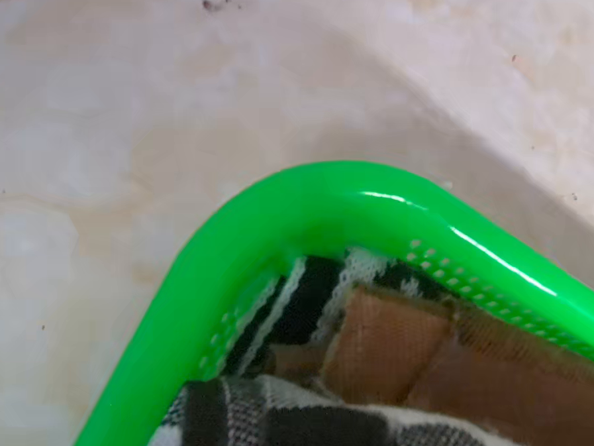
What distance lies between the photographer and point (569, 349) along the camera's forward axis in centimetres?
16.8

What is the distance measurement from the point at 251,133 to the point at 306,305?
0.369ft

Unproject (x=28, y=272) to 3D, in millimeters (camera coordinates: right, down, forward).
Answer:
(-108, 22, 232)

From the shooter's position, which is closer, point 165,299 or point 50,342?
point 165,299

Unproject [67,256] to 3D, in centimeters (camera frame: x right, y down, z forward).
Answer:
(-9.5, 1.6, 23.5)

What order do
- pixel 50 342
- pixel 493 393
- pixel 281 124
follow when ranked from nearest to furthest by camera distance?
pixel 493 393
pixel 50 342
pixel 281 124

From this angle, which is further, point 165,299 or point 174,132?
point 174,132

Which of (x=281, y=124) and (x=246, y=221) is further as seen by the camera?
(x=281, y=124)

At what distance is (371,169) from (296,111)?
0.363 feet

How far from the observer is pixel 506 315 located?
0.175 meters

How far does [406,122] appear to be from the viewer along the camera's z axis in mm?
267

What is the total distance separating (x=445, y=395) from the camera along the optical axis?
0.474 ft

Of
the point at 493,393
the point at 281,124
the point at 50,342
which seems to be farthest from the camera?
the point at 281,124

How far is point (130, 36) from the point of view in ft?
0.843

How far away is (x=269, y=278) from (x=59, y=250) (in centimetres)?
10.8

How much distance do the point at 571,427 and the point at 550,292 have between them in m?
0.051

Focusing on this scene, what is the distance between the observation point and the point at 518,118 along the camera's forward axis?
278 millimetres

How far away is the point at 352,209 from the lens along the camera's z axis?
0.163 m

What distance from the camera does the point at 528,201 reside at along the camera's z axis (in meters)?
0.268

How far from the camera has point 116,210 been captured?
24.1cm

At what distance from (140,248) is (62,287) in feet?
0.109

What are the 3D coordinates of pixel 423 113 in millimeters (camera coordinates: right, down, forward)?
(78, -63, 270)

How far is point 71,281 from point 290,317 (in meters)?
0.110
